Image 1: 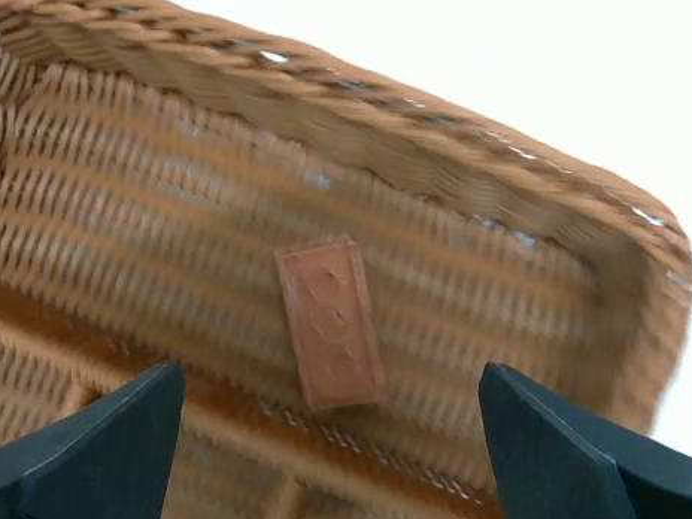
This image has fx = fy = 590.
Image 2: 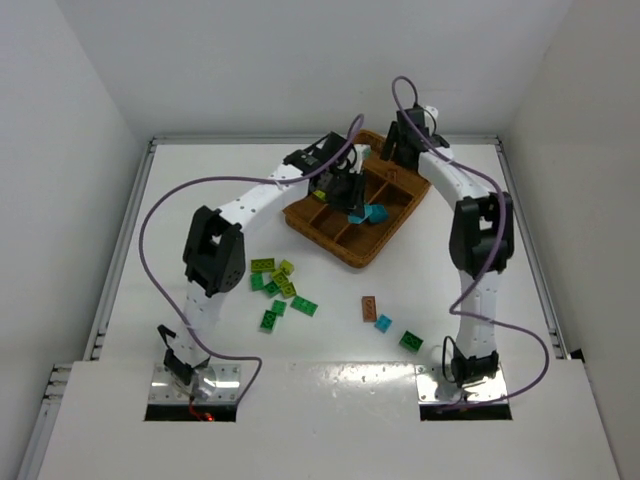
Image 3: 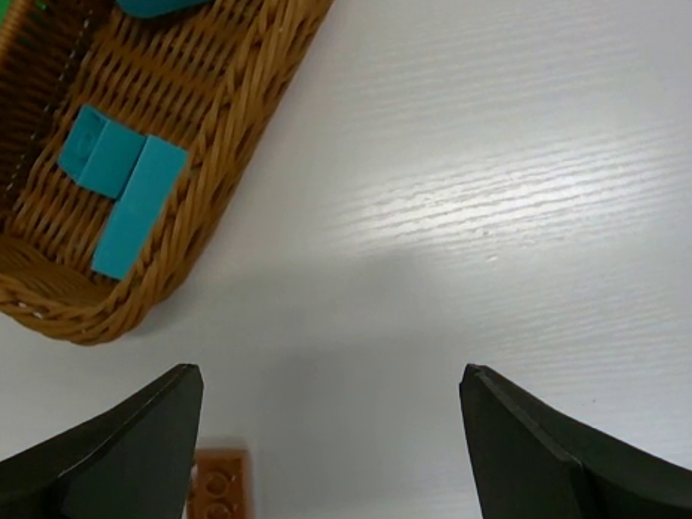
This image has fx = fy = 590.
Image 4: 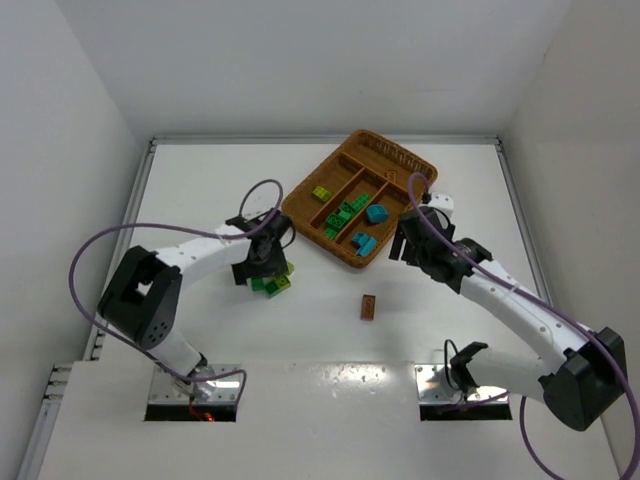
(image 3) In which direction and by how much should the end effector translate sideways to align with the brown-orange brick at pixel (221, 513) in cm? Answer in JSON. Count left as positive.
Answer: {"left_cm": 5.8}
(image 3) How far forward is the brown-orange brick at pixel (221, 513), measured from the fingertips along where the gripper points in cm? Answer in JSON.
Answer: {"estimate_cm": 3.0}
